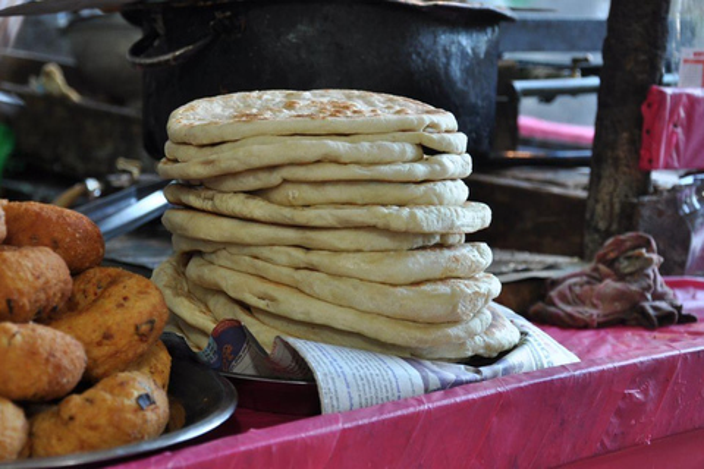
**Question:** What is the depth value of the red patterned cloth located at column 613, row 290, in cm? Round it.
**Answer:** ~120 centimetres

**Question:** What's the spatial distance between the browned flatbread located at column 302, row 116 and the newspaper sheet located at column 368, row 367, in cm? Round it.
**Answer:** ~18 centimetres

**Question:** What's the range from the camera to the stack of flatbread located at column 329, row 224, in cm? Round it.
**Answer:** ~88 centimetres

